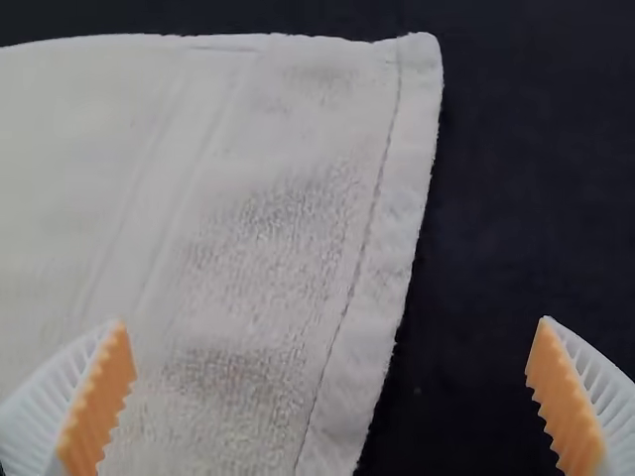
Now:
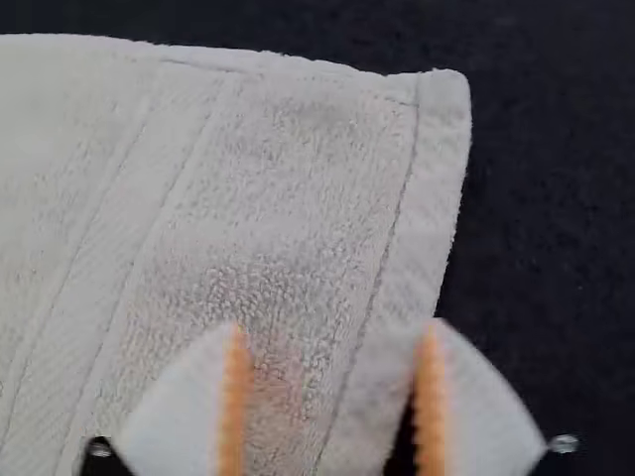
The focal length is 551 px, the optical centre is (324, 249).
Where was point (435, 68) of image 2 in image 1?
[410, 33]
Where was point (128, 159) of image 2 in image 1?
[162, 127]
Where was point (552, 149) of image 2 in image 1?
[511, 87]
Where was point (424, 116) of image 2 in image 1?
[404, 69]
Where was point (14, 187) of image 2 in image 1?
[63, 161]
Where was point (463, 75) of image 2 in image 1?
[433, 35]
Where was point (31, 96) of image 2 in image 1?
[71, 88]
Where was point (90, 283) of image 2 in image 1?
[135, 225]
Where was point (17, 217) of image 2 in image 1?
[67, 184]
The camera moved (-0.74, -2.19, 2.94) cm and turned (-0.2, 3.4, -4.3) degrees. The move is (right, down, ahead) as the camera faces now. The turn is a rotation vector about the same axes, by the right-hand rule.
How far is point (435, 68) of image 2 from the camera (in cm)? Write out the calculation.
Match in image 1: (410, 33)
Lens distortion: too large to triangulate
Depth ≈ 15.1 cm
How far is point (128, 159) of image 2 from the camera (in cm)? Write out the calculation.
Match in image 1: (162, 127)
Lens distortion: too large to triangulate
Depth ≈ 14.6 cm
